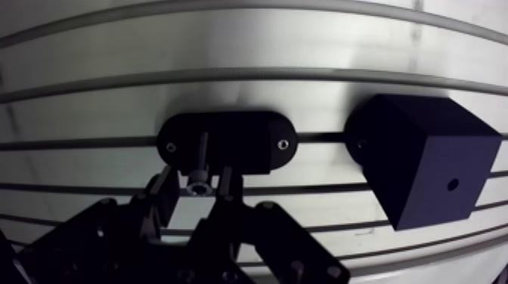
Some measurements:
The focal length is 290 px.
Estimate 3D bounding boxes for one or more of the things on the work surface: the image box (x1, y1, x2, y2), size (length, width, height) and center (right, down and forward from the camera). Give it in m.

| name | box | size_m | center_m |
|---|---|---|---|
| black box | [345, 94, 502, 230] | [0.094, 0.073, 0.071] | [0.121, 0.009, 0.189] |

